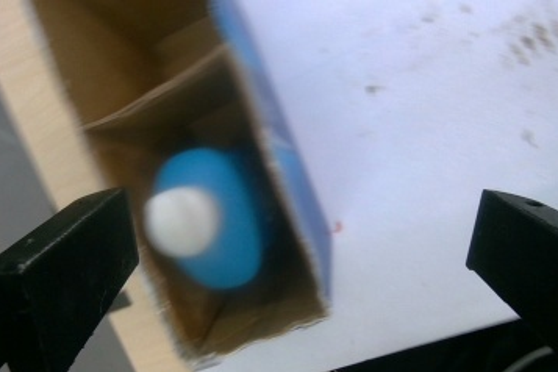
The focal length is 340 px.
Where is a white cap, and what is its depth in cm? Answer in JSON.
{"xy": [183, 214], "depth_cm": 15.3}
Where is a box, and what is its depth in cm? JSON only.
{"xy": [125, 89], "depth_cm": 25.7}
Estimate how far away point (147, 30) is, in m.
0.313
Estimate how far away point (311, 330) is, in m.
0.361
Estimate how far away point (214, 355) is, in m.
0.204
